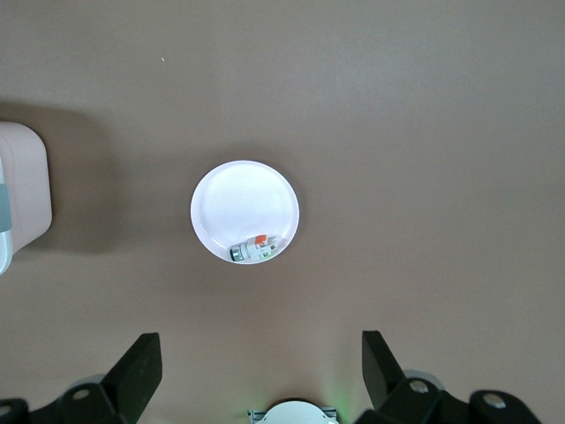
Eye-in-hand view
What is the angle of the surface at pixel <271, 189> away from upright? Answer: About 86 degrees.
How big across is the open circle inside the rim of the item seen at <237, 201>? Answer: About 0.170 m.
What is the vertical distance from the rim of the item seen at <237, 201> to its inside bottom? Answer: About 0.012 m.
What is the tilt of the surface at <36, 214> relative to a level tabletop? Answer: About 81 degrees.
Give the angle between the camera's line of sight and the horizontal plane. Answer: About 74 degrees.
